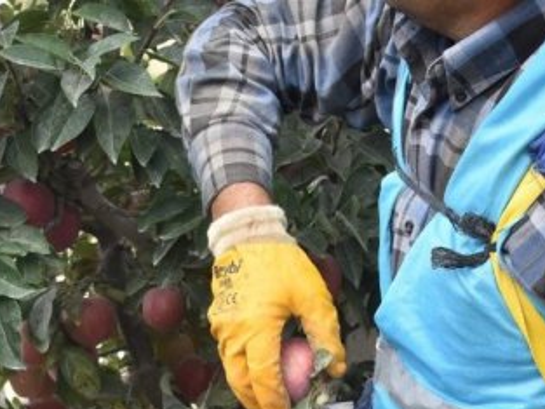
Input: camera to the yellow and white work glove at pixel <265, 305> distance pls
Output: 194 centimeters
